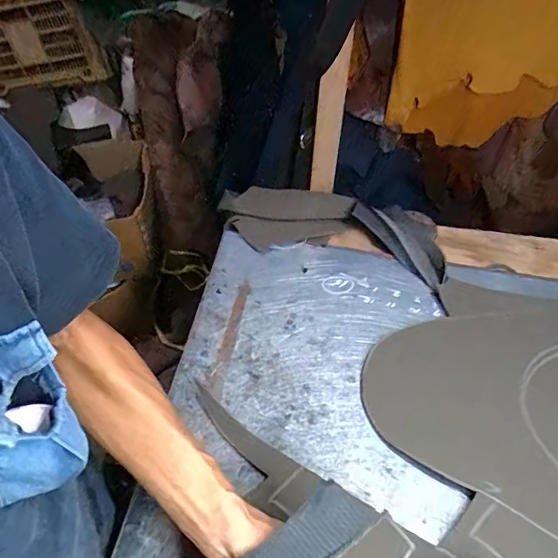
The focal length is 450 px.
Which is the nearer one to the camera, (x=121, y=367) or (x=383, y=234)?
(x=121, y=367)

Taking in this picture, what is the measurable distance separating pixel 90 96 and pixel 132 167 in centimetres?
30.5

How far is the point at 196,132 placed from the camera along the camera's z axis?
1.444 metres

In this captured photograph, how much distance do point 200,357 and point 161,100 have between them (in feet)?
4.000

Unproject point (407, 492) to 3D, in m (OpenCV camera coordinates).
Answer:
(0.134, 0.223, 0.470)

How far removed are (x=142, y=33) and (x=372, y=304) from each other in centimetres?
132.9

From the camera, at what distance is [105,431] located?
1.252 ft

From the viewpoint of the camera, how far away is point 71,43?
1543 millimetres

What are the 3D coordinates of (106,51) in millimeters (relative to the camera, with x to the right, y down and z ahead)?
(-600, -791, 1540)

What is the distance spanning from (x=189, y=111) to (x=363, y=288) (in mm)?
1065

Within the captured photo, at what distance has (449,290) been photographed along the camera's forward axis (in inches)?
25.10

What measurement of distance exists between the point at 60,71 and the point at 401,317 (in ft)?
5.150

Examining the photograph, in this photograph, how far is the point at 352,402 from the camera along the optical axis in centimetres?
53.2

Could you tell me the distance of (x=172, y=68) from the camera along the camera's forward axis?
1.460m

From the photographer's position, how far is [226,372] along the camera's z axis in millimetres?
552

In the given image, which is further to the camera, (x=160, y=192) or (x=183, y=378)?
(x=160, y=192)

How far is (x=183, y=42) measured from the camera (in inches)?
55.51

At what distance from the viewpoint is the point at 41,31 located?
1531 millimetres

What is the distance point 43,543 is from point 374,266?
0.518 metres

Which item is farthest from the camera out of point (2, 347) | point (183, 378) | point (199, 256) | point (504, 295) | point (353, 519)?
point (199, 256)

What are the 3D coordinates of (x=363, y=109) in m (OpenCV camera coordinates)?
(0.258, -0.518, 1.364)

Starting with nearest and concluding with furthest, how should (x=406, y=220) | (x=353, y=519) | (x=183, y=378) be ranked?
(x=353, y=519) < (x=183, y=378) < (x=406, y=220)
